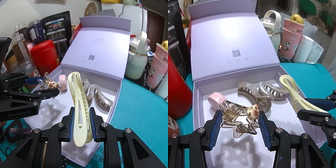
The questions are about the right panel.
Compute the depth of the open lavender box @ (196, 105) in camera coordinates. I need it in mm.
I'd estimate 156 mm.

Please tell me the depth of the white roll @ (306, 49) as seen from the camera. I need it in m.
Estimated at 0.332 m.

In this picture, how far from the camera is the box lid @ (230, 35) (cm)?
22.2 cm from the camera.

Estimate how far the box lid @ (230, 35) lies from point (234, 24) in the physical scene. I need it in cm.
I'd say 5.1 cm.

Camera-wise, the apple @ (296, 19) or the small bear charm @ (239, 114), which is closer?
The small bear charm.

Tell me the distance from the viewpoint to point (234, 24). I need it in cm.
Somewhere near 23.5 cm.

